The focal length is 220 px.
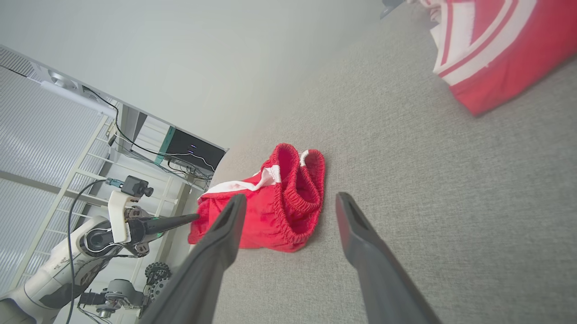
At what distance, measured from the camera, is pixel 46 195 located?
5.886 feet

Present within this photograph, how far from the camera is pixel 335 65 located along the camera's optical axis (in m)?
0.366

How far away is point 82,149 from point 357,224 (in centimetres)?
272.2

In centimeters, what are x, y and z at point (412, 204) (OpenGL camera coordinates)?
(9.7, -1.8, -17.3)

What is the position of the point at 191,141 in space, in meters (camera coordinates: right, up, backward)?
(-0.740, 0.307, -1.682)

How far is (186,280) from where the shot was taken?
0.064 metres

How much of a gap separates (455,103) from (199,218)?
417 mm

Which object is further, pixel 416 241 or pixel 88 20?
pixel 88 20

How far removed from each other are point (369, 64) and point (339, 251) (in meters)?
0.236

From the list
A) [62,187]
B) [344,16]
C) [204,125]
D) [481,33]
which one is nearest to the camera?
[481,33]

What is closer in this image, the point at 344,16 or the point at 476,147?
the point at 476,147

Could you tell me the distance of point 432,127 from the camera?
0.181 metres

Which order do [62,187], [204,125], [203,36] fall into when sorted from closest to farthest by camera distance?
[203,36], [204,125], [62,187]

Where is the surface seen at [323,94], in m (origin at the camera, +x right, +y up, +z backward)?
(0.056, 0.137, -0.348)

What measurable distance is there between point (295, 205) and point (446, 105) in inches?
6.37

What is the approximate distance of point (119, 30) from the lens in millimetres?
674

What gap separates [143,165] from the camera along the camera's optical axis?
229.8 cm

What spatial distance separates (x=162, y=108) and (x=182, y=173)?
38.98 inches

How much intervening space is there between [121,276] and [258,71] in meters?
2.323

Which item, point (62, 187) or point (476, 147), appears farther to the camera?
point (62, 187)

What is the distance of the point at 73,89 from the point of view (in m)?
1.130

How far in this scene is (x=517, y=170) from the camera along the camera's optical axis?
130 mm

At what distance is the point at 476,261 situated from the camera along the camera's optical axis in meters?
0.133
